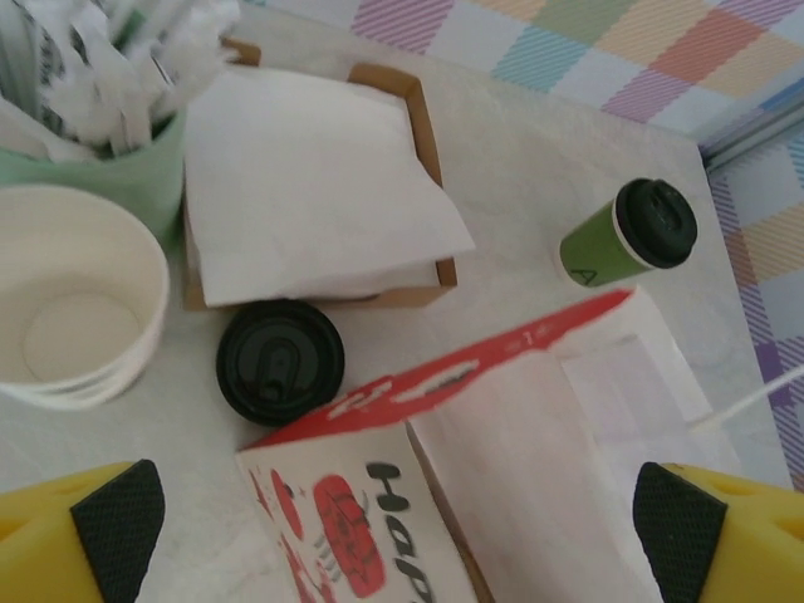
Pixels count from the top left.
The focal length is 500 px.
[request] Sorting the black lid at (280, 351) and the green cup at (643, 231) by pixel x in ascending order, which comes first, the green cup or the black lid?
[reply] The black lid
[request] Which direction should the black lid be nudged, right or left, to bring it sideways toward the green cup in the picture?
[reply] Right
[request] If the items were listed from top to bottom as they appear in the image, would the black lid come after the green cup?
[reply] Yes
[request] Sweeping your gaze down the frame from its upper edge, which would you notice first, the green cup or the black lid?
[reply] The green cup
